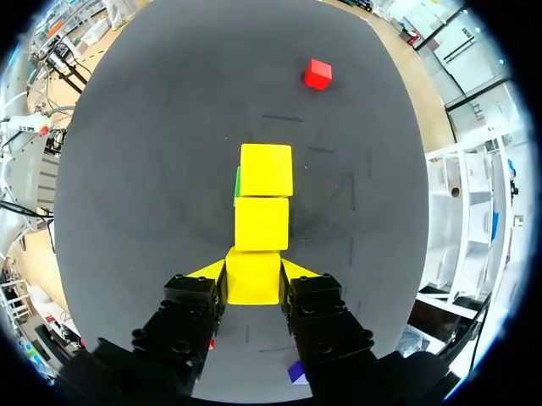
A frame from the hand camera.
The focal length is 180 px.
To grasp the yellow cube seen at (266,162), the gripper must open about 0.029 meters.
Measured from the camera, the farther of the yellow cube seen at (266,162) and the red cube seen at (318,71) is the red cube.
